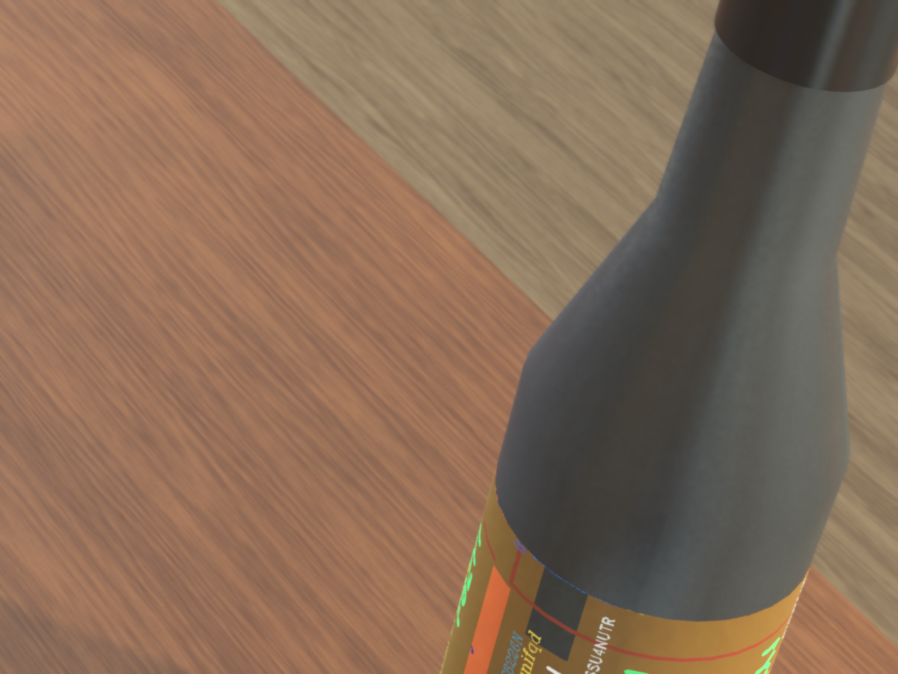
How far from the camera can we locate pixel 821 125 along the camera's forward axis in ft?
1.22

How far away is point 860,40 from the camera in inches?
14.28

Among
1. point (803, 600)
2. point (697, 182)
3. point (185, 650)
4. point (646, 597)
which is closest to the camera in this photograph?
point (697, 182)

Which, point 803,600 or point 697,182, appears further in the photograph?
point 803,600

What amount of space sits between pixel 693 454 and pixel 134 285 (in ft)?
0.95

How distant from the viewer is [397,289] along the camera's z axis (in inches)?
26.61

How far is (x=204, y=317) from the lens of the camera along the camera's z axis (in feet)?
2.12

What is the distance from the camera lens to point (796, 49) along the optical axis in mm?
364

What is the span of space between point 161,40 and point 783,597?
1.293 feet

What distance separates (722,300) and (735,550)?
4.5 centimetres

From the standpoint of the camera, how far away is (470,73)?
2.13 m

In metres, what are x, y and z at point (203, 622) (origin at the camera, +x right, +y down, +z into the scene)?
(-0.057, 0.066, 0.555)

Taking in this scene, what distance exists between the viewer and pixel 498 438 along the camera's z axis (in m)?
0.63

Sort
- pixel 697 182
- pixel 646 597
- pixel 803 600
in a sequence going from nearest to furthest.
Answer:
pixel 697 182, pixel 646 597, pixel 803 600

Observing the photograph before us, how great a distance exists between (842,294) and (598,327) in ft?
5.21

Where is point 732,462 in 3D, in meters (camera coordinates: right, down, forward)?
(0.047, 0.021, 0.397)

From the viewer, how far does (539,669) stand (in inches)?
16.86

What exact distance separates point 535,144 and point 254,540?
149.7 cm

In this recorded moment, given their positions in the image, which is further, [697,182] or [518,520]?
[518,520]

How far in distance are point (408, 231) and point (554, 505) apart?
29.7 cm

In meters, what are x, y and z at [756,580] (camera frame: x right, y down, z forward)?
(0.053, 0.042, 0.412)

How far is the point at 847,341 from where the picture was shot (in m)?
1.91

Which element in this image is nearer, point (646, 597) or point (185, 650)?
point (646, 597)
